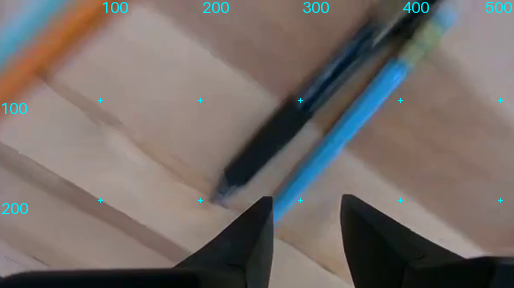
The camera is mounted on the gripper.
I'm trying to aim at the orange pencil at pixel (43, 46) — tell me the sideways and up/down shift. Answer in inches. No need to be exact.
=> 4 inches left and 2 inches up
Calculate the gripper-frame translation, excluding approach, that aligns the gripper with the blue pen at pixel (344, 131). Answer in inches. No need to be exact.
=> 0 inches right and 1 inch up
